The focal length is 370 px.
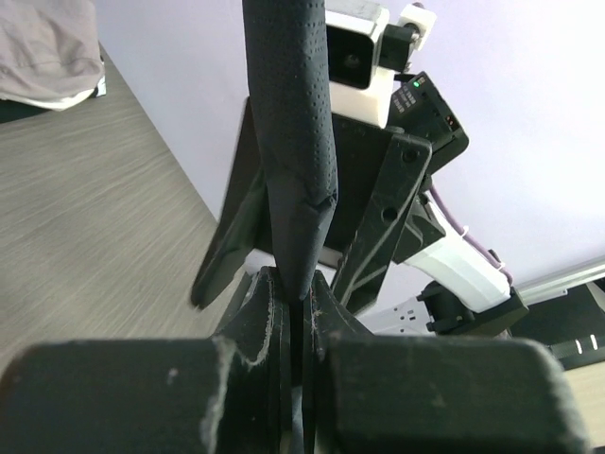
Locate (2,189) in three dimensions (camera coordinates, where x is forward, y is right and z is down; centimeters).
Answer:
(40.4, -33.2, -4.3)

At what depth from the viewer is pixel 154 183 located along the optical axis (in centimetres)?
65.9

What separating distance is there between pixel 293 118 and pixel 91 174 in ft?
1.767

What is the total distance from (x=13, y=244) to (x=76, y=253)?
7.1 cm

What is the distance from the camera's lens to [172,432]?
2.9 centimetres

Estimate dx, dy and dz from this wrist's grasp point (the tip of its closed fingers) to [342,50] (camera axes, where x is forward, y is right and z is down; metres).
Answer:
(0.045, 0.024, -0.112)

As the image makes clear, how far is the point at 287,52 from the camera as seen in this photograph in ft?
0.267

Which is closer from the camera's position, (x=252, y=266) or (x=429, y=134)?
(x=429, y=134)

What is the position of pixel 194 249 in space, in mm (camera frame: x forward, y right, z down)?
(687, -202, 37)

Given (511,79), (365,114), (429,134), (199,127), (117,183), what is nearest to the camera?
(365,114)

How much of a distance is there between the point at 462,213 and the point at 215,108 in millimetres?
539

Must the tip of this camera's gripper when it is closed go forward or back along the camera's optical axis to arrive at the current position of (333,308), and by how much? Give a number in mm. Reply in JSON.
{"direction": "back", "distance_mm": 51}

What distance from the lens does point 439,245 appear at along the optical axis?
1.222ft

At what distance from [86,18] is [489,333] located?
70.4cm

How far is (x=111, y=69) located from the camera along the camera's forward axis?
0.679 metres

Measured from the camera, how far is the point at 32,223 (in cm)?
41.9

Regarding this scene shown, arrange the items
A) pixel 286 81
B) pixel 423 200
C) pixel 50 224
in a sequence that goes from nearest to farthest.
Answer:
pixel 286 81 < pixel 423 200 < pixel 50 224

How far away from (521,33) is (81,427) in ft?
2.498

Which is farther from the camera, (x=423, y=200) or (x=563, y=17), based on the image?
(x=563, y=17)

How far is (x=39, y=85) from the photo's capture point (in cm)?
42.8

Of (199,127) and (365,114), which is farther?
(199,127)

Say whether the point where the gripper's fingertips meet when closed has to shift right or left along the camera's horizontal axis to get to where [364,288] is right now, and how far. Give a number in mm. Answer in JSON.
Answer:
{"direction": "right", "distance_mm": 40}

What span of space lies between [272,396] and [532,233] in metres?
0.833

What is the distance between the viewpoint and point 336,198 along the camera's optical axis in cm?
10.3

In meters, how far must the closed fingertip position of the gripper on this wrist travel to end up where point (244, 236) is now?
0.077

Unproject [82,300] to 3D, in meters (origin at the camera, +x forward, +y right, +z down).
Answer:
(0.438, -0.263, 0.085)

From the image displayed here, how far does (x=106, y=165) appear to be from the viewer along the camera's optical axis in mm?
566
